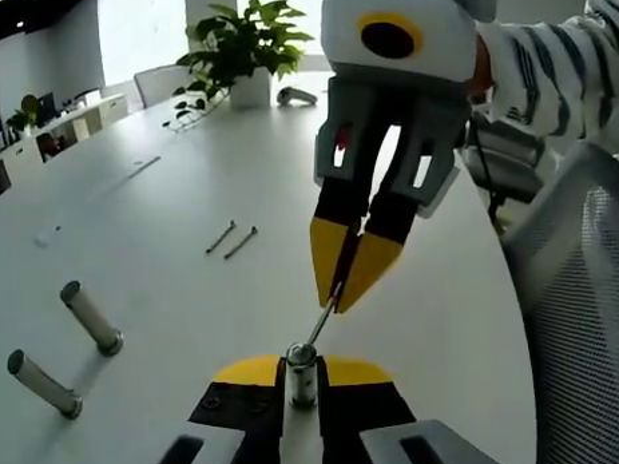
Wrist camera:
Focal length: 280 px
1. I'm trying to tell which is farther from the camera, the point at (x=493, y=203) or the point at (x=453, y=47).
the point at (x=493, y=203)
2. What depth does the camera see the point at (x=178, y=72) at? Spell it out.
five feet
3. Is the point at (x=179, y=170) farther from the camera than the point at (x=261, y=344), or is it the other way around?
the point at (x=179, y=170)
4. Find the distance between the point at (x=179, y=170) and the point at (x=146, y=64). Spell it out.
eleven feet
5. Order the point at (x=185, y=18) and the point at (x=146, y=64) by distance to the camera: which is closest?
the point at (x=185, y=18)
